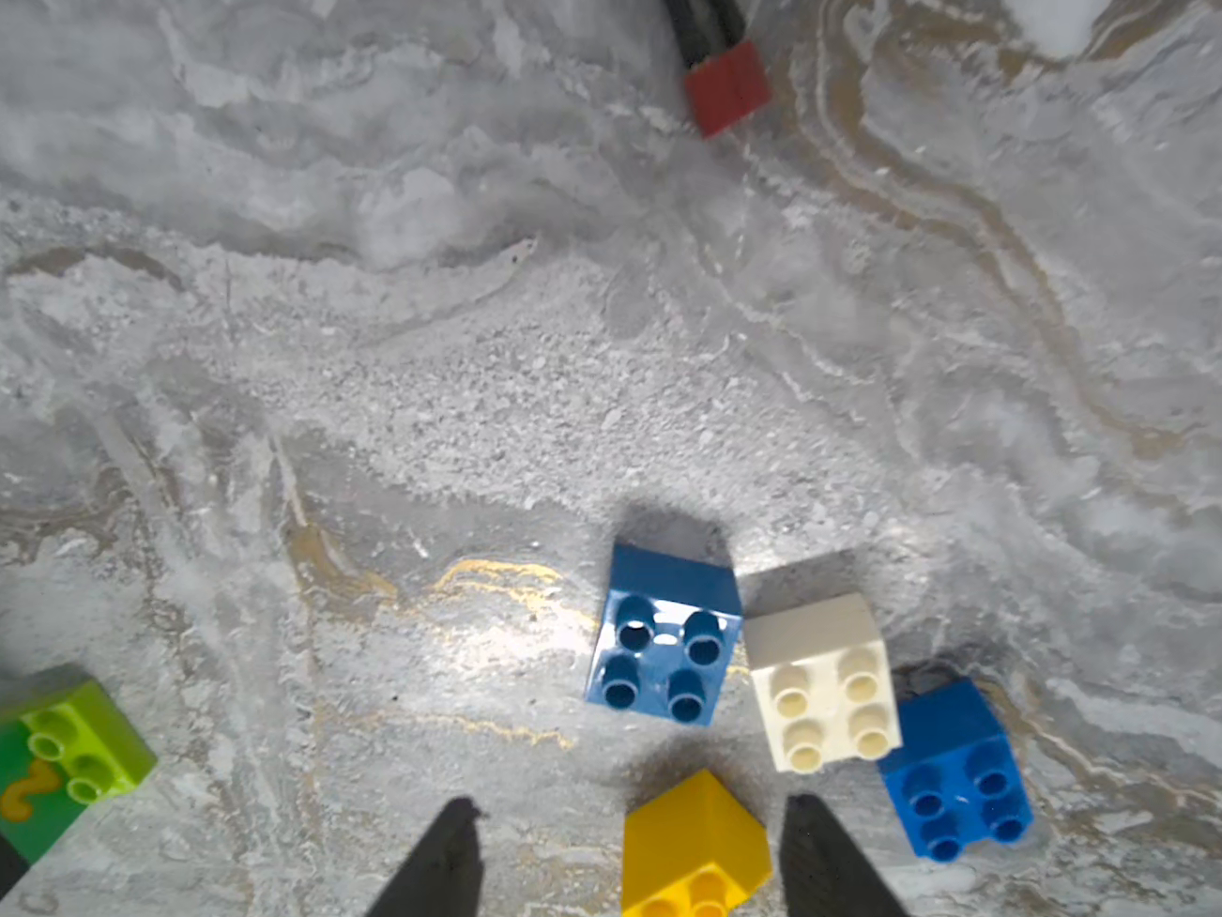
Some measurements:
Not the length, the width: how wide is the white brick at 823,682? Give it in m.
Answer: 0.03 metres
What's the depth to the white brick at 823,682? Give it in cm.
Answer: 15 centimetres
